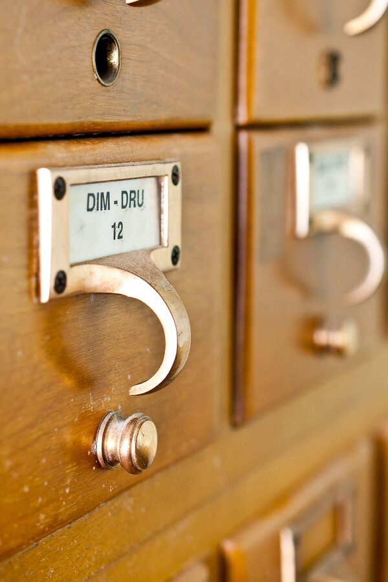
Q1. What depth does the camera see the white label card seen at <114, 217> at? Use inches. Just the number.
A1. 12.8

Q2. Report the depth value at the brass keyhole escutcheon seen at <107, 57>. Use inches. Just the number.
A2. 12.6

Q3. For the brass label holder seen at <112, 247> and the keyhole seen at <330, 68>, which is farther from the camera?
A3. keyhole

Q4. Tell me how far into the scene the brass handle seen at <151, 298> sits, measured from the camera. Use inches. Just the number.
A4. 12.3

Q5. Looking at this photo, what's the depth of pixel <31, 421>? Use inches. Just the number.
A5. 12.0

Q6. Which has more distance from the camera: pixel <352, 427> or the round brass knob seen at <127, 441>?
A6. pixel <352, 427>

